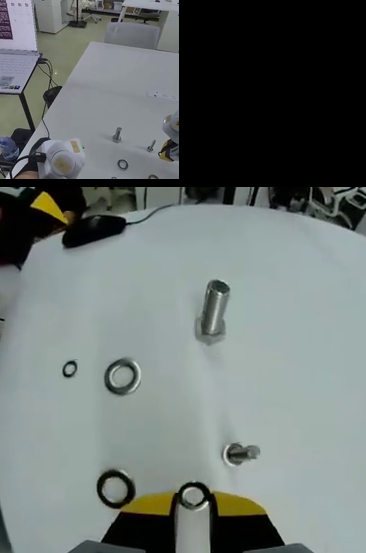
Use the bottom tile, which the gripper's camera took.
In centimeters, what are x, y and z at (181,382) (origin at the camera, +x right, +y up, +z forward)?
(-0.2, -1.1, 20.0)

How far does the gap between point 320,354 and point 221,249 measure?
196 millimetres

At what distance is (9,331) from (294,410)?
0.361m

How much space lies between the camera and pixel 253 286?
253 mm

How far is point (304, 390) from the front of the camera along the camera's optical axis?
7.82 inches

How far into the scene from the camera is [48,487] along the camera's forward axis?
15.7 centimetres

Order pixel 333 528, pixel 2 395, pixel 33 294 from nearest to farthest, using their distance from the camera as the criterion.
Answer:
1. pixel 333 528
2. pixel 2 395
3. pixel 33 294

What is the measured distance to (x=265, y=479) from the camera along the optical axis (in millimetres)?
165

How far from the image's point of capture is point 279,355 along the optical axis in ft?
0.701

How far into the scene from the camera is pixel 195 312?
0.764 ft

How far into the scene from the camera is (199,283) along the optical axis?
25.1cm

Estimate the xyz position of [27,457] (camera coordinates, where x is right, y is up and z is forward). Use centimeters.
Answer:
(-15.8, -8.2, 16.8)

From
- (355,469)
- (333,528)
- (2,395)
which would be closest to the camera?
(333,528)

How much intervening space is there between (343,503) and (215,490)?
14.5cm

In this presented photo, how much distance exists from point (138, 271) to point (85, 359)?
0.437 ft

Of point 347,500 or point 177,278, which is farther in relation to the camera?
point 177,278

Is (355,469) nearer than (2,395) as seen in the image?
Yes

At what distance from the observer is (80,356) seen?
0.211 metres

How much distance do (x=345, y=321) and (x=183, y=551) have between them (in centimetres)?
33.6

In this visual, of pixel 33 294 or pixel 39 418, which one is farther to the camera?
pixel 33 294

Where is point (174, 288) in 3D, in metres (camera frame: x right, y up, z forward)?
(-0.010, 0.095, 0.247)

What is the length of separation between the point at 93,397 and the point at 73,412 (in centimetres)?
2.5

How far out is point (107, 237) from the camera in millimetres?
300
